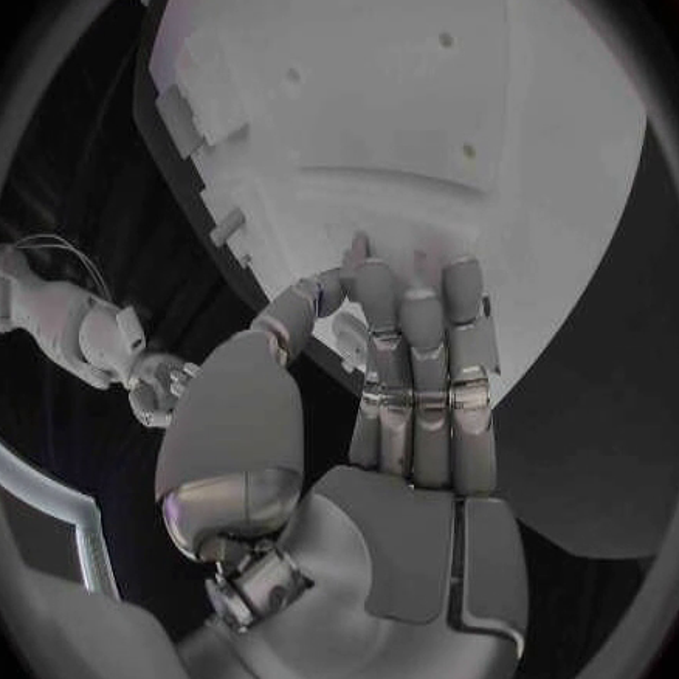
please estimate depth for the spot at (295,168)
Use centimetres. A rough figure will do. 12 centimetres
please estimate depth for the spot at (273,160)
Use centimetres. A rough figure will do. 12 centimetres
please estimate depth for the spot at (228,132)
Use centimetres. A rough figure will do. 11 centimetres
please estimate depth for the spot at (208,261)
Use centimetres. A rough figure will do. 109 centimetres
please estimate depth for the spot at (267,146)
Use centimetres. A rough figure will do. 12 centimetres
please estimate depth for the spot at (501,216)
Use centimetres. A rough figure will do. 6 centimetres
